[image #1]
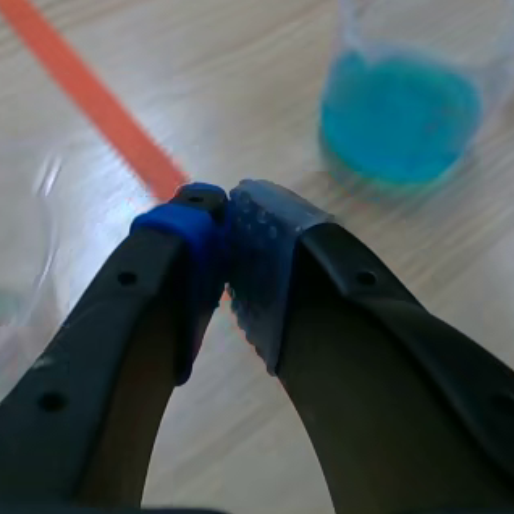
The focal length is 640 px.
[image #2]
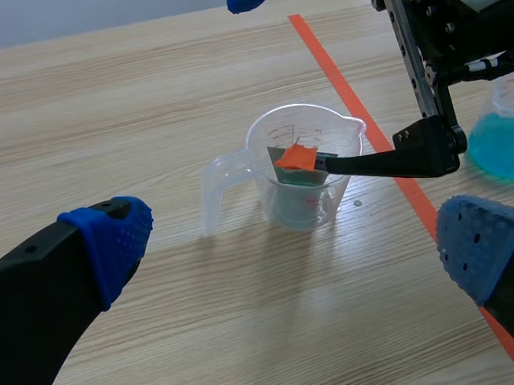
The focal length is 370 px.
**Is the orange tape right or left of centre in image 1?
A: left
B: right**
A

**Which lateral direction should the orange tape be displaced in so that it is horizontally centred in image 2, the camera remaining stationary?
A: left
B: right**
A

